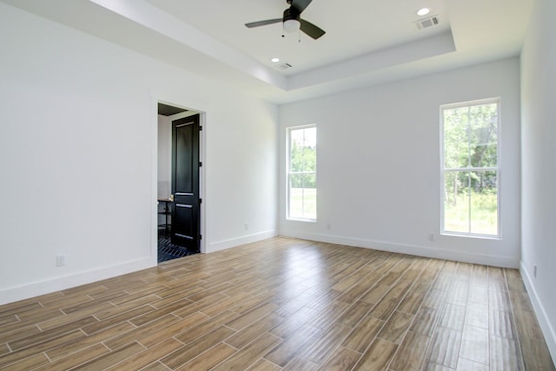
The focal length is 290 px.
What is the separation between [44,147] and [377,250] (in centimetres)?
508

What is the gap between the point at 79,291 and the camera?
10.1 feet

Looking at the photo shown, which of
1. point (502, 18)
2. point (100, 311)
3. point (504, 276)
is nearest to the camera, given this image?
point (100, 311)

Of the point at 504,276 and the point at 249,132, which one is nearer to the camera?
the point at 504,276

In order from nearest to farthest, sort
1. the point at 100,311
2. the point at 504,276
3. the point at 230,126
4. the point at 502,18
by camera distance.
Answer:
the point at 100,311 < the point at 502,18 < the point at 504,276 < the point at 230,126

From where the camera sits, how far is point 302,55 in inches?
180

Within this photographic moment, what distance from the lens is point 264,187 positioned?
20.2 feet

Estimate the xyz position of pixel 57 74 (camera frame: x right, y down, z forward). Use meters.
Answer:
(-2.47, -1.24, 3.04)

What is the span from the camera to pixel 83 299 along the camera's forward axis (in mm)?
2892

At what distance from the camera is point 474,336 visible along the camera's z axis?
2.38m

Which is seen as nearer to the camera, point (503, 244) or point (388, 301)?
point (388, 301)

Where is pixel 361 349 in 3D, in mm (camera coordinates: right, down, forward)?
(592, 1179, 2140)

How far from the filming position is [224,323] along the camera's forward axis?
2.49 m

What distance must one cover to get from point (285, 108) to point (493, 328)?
5162mm

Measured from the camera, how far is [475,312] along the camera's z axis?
2793 millimetres

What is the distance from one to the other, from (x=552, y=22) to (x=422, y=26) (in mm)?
1800

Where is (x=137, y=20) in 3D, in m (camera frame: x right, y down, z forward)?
(-1.57, -1.83, 3.05)

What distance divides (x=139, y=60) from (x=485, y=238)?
5.55m

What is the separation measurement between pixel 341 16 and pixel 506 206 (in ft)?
11.4

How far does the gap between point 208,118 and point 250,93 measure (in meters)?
1.20

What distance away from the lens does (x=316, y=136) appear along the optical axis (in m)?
5.97

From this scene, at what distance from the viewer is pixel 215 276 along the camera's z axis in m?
3.72

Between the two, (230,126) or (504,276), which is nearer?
(504,276)
